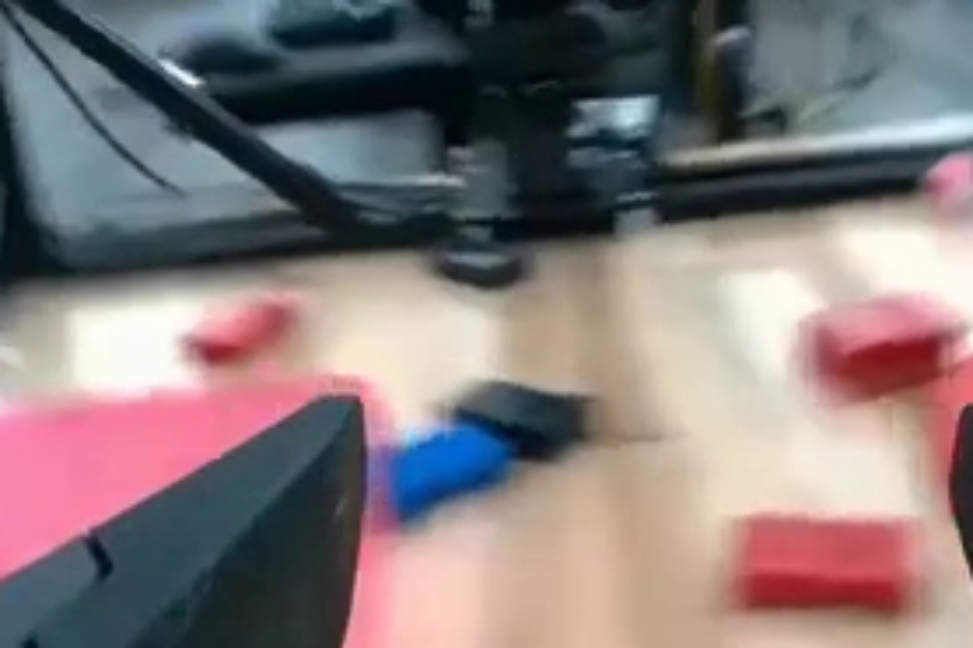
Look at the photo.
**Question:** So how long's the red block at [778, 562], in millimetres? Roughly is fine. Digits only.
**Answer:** 58

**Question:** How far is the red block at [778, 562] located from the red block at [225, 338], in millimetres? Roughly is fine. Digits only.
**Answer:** 355

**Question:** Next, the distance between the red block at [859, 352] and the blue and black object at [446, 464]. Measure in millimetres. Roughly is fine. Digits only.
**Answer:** 190

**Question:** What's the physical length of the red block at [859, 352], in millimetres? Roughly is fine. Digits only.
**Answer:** 74

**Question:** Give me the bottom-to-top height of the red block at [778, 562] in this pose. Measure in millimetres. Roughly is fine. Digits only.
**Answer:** 16

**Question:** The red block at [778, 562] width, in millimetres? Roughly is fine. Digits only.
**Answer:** 32

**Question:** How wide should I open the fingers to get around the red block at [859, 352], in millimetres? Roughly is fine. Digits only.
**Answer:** 46

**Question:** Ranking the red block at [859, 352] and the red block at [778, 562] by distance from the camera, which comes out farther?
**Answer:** red block at [859, 352]

